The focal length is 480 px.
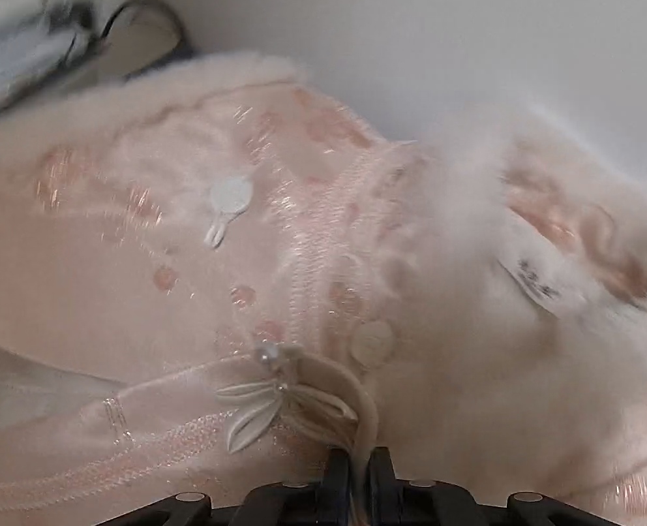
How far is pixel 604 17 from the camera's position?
16.1 centimetres

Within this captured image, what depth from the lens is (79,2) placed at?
48.2cm

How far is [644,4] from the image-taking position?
0.146m

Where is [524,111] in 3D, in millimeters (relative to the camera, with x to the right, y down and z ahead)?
(92, -75, 209)

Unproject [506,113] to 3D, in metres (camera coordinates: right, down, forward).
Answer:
(0.085, -0.074, 0.214)

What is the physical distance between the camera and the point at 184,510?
0.262 feet

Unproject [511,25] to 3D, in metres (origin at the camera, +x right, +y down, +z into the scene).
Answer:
(0.083, -0.114, 0.196)

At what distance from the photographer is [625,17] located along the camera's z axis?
154 millimetres

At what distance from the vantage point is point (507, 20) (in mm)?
196

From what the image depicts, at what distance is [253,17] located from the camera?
12.33 inches

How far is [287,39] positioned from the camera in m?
0.300

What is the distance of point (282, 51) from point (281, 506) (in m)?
0.295

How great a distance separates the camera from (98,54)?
0.429 metres
